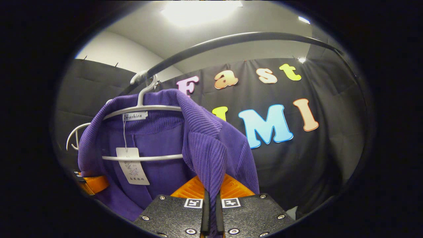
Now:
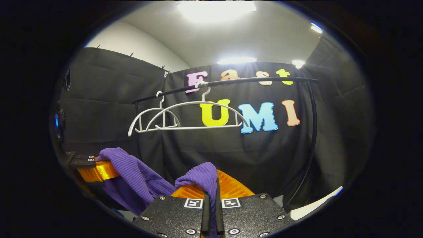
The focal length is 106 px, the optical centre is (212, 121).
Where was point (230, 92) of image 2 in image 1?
[227, 97]
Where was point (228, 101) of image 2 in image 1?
[226, 108]
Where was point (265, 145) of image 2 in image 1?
[278, 161]
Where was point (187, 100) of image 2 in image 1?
hidden
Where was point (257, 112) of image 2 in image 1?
[265, 119]
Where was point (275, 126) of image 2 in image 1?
[289, 134]
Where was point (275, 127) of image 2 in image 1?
[290, 135]
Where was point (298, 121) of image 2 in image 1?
[316, 124]
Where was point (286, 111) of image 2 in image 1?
[300, 113]
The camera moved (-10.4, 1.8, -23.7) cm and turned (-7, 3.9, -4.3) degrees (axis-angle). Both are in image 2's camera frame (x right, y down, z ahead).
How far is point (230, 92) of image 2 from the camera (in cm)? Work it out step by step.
Same point in image 1: (227, 97)
Lens distortion: too large to triangulate
Depth ≈ 108.1 cm
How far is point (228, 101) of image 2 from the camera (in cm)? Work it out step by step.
Same point in image 1: (226, 108)
Lens distortion: small
Corrected for the turn = (226, 108) rotated by (7, -3.9, 4.3) degrees = (220, 96)
Parallax in x = 220 − 228 = -8 px, too small to triangulate
Depth ≈ 105.8 cm
